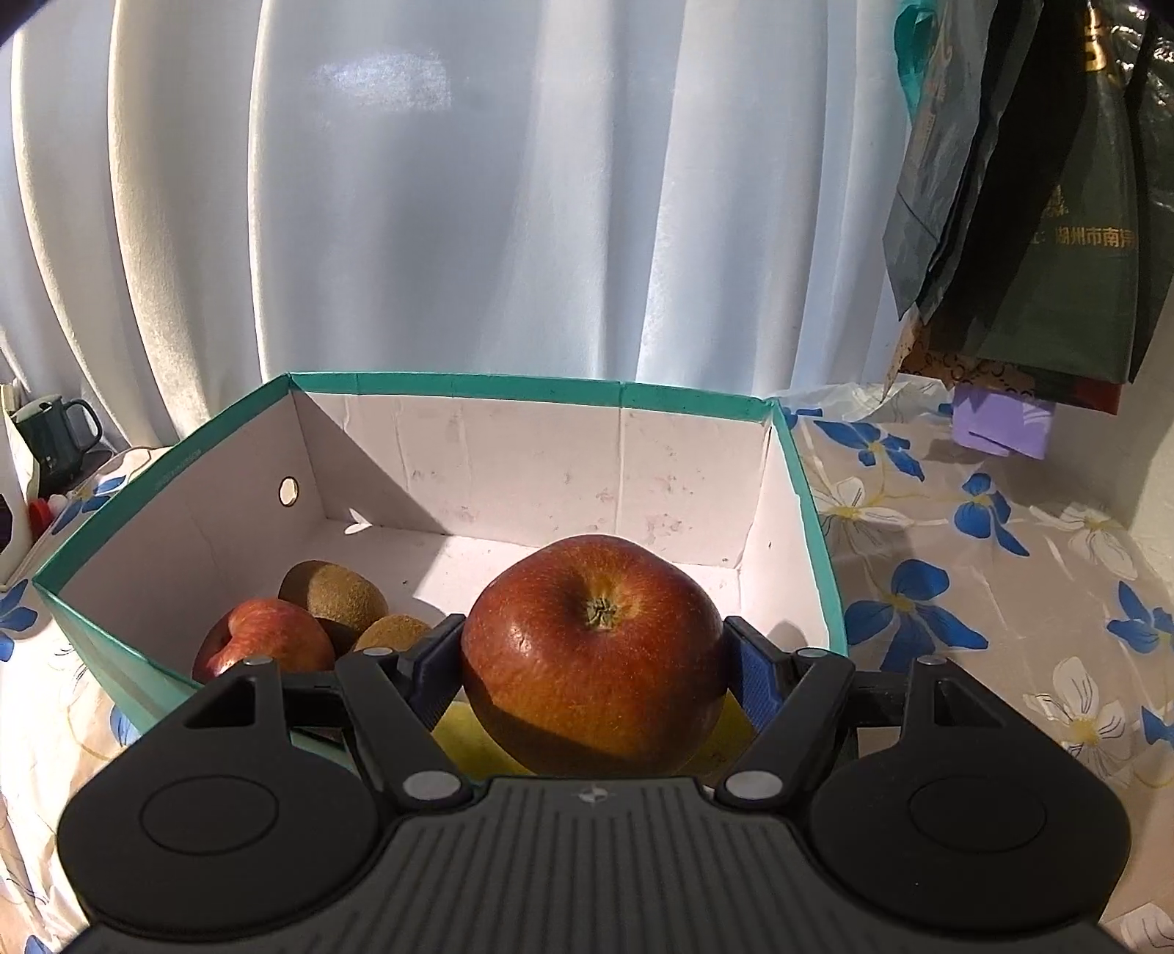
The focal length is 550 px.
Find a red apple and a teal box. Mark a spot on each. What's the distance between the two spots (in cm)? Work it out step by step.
Red apple: at (595, 654), depth ≈ 10.3 cm
Teal box: at (514, 386), depth ≈ 27.5 cm
Difference across the image ≈ 9.5 cm
Depth difference = 27.5 - 10.3 = 17.2 cm
Distance = √(difference across the image² + depth difference²) = √(9.5² + 17.2²) = 19.6 cm
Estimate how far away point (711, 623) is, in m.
0.116
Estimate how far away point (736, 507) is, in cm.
28.7
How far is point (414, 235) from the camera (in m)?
0.390
